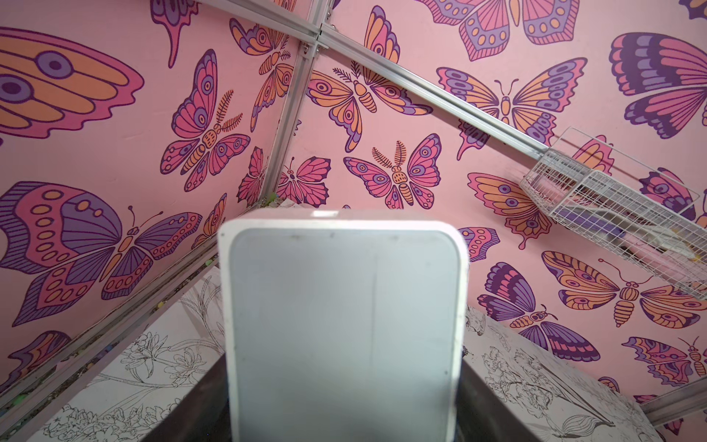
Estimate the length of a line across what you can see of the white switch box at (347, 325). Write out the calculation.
Actual span ≈ 7.2 cm
Edge pixels: (224, 325), (465, 325)
Span in the image = 465 - 224 = 241 px
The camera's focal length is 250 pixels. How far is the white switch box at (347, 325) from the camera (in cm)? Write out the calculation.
Depth = focal length · actual span / span in the image = 250 · 7.2 / 241 = 7.5 cm
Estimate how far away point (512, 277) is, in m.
0.648
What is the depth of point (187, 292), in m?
0.402
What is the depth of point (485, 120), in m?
0.503
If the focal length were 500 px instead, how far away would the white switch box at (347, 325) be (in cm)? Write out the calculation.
Depth = focal length · actual span / span in the image = 500 · 7.2 / 241 = 14.9 cm
